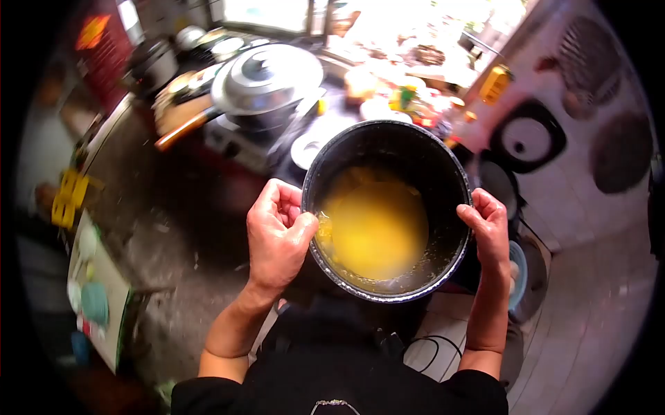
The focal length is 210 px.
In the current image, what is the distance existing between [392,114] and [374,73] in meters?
0.18

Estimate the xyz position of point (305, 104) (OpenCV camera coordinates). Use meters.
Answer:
(-0.114, -0.335, 0.639)

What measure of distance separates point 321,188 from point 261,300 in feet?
0.71

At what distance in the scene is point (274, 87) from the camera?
531mm

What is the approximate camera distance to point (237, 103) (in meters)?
0.51

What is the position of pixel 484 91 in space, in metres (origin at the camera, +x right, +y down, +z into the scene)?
(0.471, -0.374, 0.499)

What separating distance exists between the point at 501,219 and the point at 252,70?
27.62 inches

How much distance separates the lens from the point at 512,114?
48.1 centimetres

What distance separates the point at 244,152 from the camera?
1.944 feet

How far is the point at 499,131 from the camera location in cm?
54.1

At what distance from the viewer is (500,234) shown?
0.22 meters

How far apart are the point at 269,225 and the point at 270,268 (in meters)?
0.04

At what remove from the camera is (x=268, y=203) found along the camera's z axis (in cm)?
20.4

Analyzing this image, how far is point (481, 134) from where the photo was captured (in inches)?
23.19

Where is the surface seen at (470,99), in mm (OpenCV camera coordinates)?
(461, -379, 582)

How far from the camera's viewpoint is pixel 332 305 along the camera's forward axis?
0.89 metres
